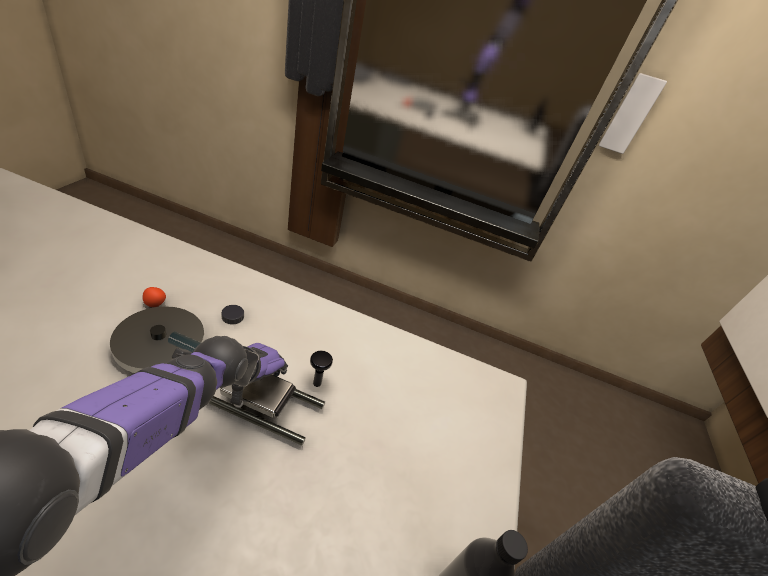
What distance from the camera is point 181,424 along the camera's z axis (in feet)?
1.53

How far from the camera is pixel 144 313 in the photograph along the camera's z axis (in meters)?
0.93

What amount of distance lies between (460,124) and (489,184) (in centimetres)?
26.7

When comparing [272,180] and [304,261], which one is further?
[304,261]

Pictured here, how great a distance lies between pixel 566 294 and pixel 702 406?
39.17 inches

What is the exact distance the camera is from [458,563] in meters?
0.59

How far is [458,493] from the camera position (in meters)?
0.80

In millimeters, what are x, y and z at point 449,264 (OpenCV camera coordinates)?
(352, -126, 2201)

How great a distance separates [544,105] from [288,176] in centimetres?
132.5

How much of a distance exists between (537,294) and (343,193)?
1132mm

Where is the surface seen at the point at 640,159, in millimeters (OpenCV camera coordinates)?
(1028, -515, 1638)

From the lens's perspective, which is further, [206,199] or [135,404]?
[206,199]

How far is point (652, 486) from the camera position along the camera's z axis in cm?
62.0

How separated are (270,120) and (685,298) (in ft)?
7.11

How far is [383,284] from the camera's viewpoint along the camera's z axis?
2.42 metres

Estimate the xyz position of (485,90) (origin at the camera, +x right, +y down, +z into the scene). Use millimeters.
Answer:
(370, -721, 1492)

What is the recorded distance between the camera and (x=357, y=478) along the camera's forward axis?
2.559 feet

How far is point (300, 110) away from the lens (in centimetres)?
187.3

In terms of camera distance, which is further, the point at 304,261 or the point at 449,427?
the point at 304,261

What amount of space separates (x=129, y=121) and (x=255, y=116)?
856 mm

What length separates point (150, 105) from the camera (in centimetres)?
223.8

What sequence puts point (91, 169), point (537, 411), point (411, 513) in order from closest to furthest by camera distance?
point (411, 513), point (537, 411), point (91, 169)

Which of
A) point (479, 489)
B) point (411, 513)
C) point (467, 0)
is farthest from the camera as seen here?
point (467, 0)
